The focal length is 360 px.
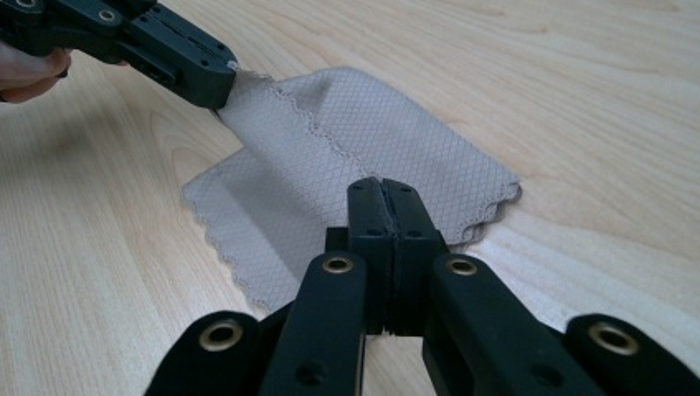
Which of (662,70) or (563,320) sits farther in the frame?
(662,70)

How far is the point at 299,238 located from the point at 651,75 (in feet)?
0.677

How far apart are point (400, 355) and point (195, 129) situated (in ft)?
0.585

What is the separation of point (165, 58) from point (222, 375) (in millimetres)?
133

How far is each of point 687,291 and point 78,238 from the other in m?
0.274

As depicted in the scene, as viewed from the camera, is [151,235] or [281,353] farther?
[151,235]

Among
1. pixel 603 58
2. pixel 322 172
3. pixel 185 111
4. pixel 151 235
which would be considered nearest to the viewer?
pixel 322 172

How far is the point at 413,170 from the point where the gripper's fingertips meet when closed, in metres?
0.069

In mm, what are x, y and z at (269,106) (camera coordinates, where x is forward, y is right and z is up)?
(147, -33, 37)

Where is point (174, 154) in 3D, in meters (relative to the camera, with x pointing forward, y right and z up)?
(0.214, -0.105, 0.026)

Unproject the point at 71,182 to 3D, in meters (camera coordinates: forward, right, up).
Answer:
(0.214, -0.167, 0.009)

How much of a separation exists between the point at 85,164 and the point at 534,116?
264 mm

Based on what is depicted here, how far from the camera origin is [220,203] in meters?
0.184

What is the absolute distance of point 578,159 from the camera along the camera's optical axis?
0.169 metres

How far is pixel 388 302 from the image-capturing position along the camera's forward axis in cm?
8.0

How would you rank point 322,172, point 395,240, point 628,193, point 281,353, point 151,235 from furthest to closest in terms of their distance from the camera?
point 151,235, point 628,193, point 322,172, point 395,240, point 281,353

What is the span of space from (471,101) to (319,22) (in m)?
0.142

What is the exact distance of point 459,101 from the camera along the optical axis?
20.2cm

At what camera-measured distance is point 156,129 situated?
0.230 meters

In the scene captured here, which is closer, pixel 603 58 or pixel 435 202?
pixel 435 202

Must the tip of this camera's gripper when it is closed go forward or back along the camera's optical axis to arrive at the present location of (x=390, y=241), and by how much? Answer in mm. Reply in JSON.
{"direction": "back", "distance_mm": 35}

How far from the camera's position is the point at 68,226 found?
194 mm

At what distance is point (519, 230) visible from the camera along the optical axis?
153mm

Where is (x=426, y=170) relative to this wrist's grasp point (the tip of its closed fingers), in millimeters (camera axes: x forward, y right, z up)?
(61, 29, 20)

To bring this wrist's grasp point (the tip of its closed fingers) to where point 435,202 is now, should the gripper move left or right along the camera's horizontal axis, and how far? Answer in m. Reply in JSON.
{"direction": "right", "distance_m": 0.030}

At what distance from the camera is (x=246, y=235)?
17.2 centimetres

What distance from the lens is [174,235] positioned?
0.591 feet
